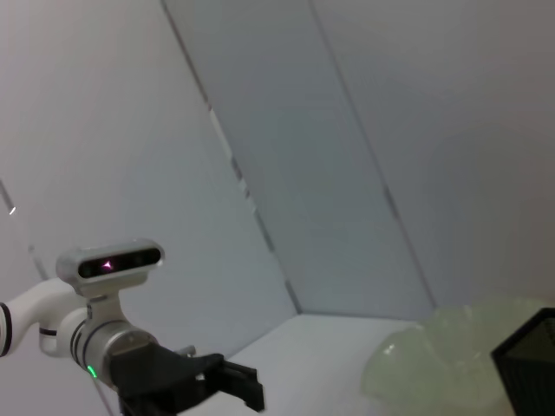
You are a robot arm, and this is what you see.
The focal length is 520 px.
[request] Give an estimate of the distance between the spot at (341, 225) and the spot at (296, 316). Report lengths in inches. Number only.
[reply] 12.5
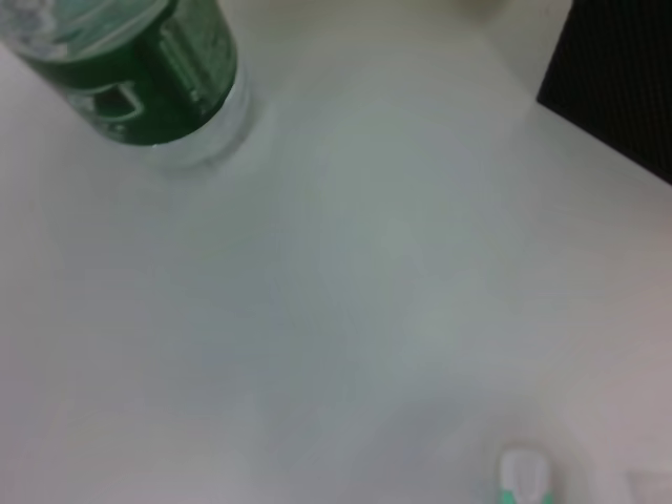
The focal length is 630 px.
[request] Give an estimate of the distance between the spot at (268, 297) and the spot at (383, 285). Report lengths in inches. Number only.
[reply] 1.6
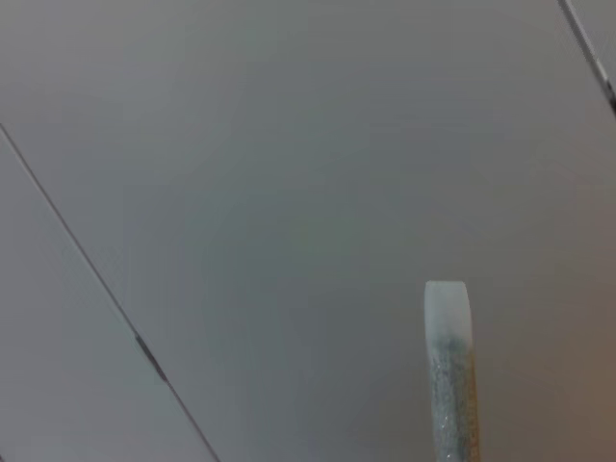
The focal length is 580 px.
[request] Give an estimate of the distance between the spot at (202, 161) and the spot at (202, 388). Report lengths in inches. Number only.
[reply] 8.0
